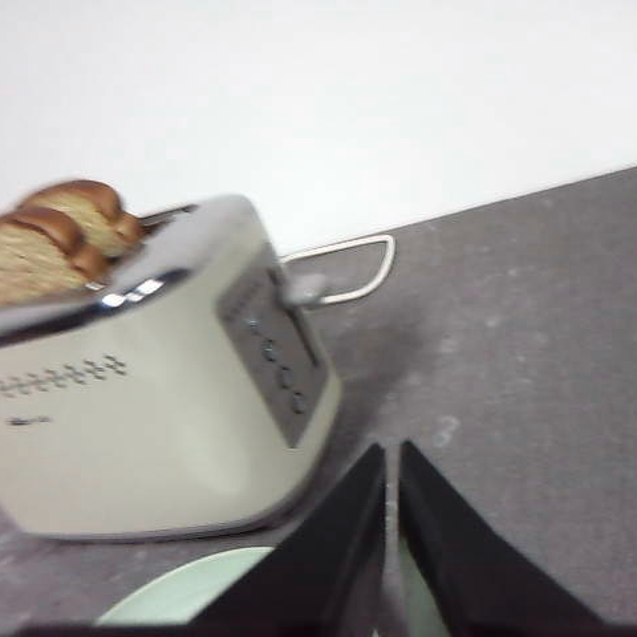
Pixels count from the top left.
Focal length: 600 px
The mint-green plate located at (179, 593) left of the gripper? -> Yes
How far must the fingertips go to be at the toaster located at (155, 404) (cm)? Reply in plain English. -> The toaster located at (155, 404) sits 23.8 centimeters from the gripper's fingertips.
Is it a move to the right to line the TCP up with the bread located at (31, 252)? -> No
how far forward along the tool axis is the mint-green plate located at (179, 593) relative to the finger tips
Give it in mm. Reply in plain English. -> In the pointing direction, the distance still to close between the jaws and the mint-green plate located at (179, 593) is 154 millimeters.
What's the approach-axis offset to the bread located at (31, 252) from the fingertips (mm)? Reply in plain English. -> Along where the gripper points, the separation between its tips and the bread located at (31, 252) is 222 millimeters.
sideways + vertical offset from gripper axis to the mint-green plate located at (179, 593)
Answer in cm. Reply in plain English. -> Aligning the claw with the mint-green plate located at (179, 593) in gripper coordinates takes 11.8 centimeters left and 19.5 centimeters down.
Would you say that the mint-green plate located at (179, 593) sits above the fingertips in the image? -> No.
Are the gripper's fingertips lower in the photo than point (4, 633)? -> No.
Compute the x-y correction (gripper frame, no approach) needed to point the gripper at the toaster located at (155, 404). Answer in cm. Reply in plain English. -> The sideways and vertical offset from the gripper's axis to the toaster located at (155, 404) is 12.6 centimeters left and 8.9 centimeters down.
